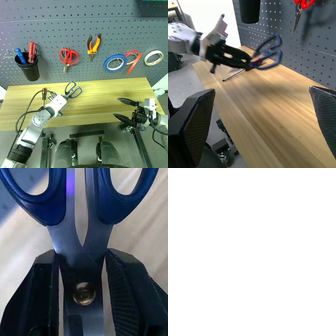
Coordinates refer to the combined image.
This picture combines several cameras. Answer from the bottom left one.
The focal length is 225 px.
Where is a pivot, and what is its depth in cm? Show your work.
Location: (83, 293)
Opposite edges: (84, 282), (84, 305)
Apparent span = 305 - 282 = 23 px
True span: about 1.0 cm
Depth = focal length * true span / apparent span = 225 * 1.0 / 23 = 9.8 cm
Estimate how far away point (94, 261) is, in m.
0.097
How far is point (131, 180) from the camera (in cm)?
24.5
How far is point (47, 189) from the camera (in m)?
0.085
